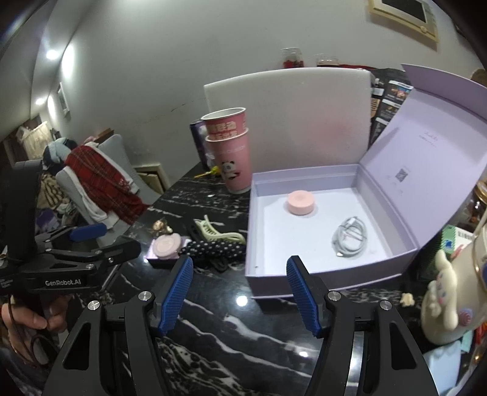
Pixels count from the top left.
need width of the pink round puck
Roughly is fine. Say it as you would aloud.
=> Two inches
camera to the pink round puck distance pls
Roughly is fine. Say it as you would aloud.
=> Twelve inches
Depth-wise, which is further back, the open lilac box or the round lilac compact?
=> The round lilac compact
